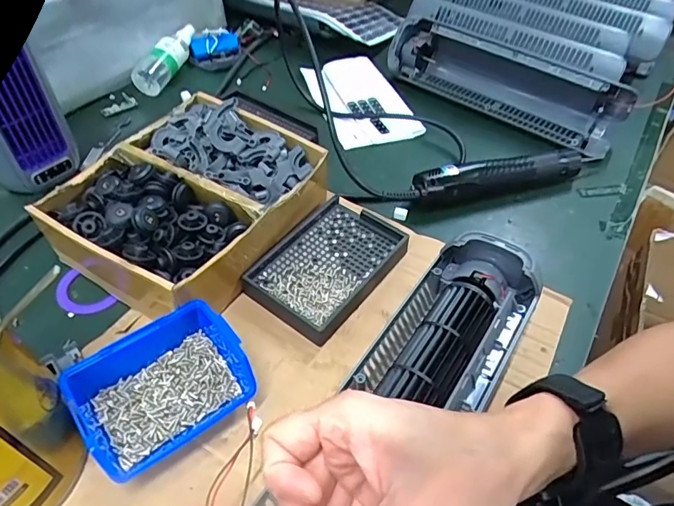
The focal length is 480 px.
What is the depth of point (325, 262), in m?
0.439
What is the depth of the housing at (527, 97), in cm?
69.4
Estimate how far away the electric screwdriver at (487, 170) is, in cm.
55.1
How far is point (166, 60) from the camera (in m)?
0.645
